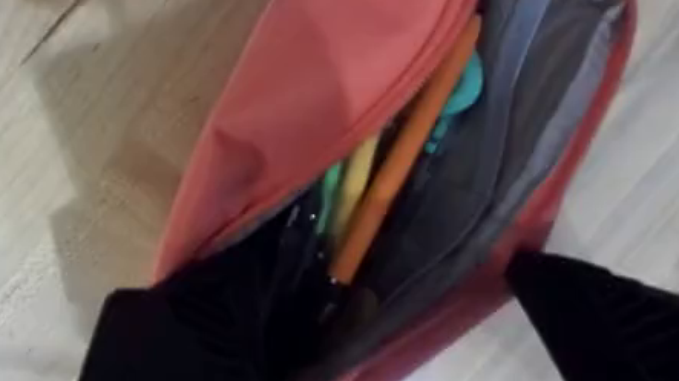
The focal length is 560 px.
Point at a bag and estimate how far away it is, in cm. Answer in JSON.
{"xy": [371, 11], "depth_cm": 17.1}
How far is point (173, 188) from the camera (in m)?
0.23
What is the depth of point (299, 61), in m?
0.18
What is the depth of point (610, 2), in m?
0.18
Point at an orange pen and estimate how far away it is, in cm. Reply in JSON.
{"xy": [414, 133], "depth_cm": 21.1}
